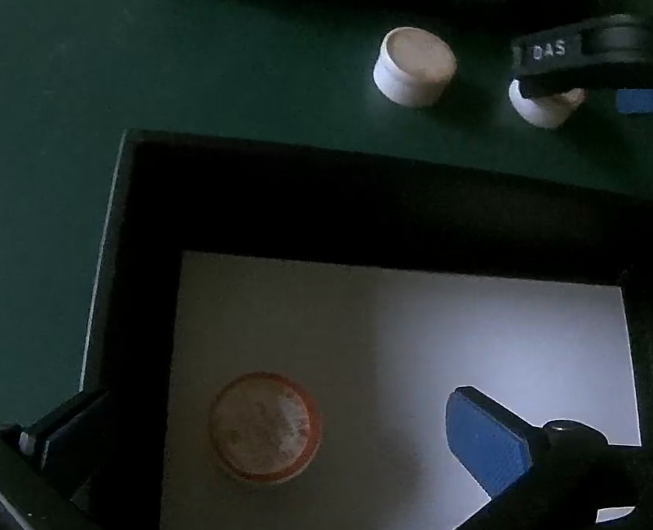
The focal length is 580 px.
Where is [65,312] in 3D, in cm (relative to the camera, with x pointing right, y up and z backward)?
(-10.4, -1.9, -21.8)

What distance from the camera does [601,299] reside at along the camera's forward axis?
27.4 cm

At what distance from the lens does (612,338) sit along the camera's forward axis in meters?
0.266

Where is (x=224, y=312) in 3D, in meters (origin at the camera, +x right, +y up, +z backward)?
(-0.041, -0.019, -0.230)

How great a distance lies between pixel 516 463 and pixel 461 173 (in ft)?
0.457

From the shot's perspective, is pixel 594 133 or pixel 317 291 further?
pixel 594 133

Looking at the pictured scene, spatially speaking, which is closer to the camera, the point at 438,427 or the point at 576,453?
the point at 576,453

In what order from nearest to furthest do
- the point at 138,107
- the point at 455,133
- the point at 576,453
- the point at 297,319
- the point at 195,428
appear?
the point at 576,453 → the point at 195,428 → the point at 297,319 → the point at 138,107 → the point at 455,133

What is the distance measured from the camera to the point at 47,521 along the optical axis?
65 mm

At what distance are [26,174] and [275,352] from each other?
0.138 m

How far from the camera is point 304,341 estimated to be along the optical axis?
0.233 m

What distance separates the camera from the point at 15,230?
226 mm

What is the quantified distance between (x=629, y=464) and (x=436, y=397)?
15.9 cm

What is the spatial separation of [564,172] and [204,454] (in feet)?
0.787

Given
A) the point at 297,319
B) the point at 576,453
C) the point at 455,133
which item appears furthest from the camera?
the point at 455,133

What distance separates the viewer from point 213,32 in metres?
0.295

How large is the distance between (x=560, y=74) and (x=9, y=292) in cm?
23.7

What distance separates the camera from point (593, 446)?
8.5 cm

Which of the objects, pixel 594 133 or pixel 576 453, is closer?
pixel 576 453

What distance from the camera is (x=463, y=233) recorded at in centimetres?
24.6

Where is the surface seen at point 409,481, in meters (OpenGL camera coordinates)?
(0.034, -0.085, -0.218)

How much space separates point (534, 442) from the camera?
0.093 meters

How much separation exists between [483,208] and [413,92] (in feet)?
0.286
